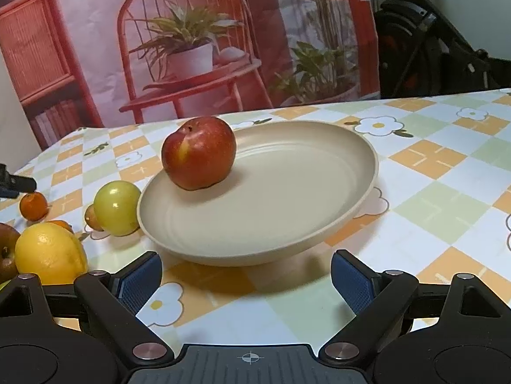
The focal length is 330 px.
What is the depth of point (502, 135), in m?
0.26
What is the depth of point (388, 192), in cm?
23.4
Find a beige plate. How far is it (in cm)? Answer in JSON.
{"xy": [299, 179], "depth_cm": 27.3}
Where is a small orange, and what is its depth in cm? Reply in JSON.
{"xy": [34, 205], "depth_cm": 32.7}
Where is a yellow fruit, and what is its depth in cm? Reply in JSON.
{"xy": [117, 199], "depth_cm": 25.2}
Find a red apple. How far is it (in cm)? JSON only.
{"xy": [199, 151], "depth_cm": 26.9}
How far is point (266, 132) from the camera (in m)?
0.34
